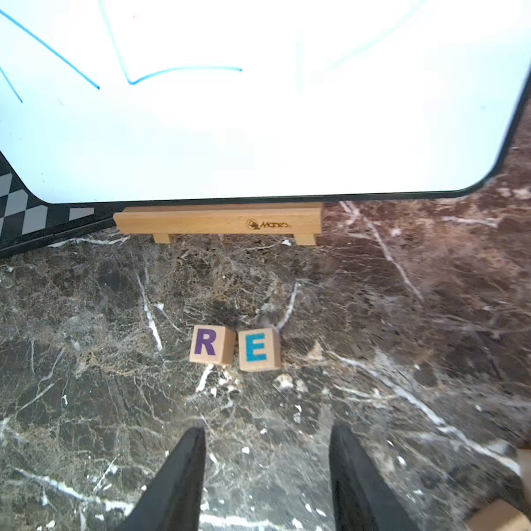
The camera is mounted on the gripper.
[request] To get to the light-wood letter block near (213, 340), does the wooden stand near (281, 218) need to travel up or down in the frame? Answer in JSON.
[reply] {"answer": "down"}
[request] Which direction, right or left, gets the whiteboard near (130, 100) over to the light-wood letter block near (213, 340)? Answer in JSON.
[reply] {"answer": "right"}
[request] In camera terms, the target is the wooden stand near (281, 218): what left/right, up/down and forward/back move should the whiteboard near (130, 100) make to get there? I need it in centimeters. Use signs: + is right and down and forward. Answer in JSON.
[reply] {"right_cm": 11.3, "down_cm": 7.9, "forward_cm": 1.8}
